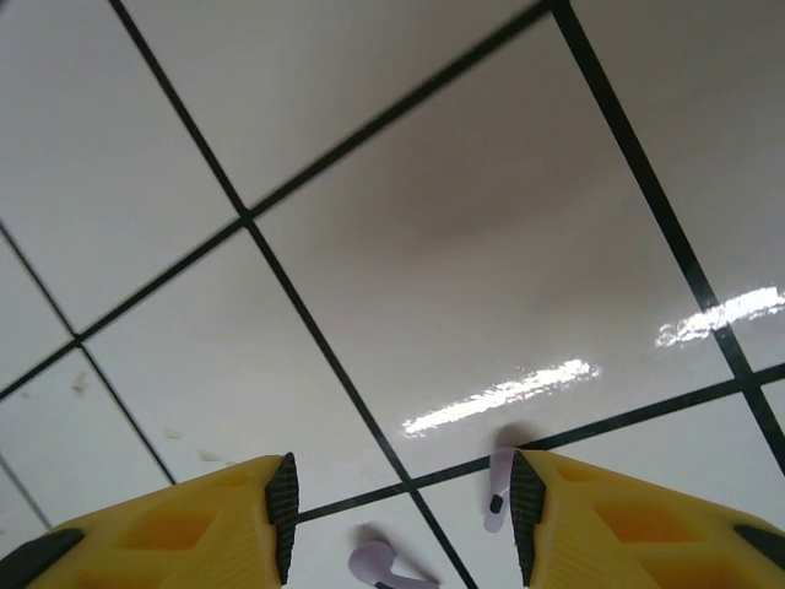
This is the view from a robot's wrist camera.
- TCP to the lilac earbud at pixel x=497, y=506 along tool axis: 2.6 centimetres.
- shift to point the fingers at the lilac earbud at pixel x=497, y=506: Right: 2.7 centimetres, down: 3.9 centimetres.
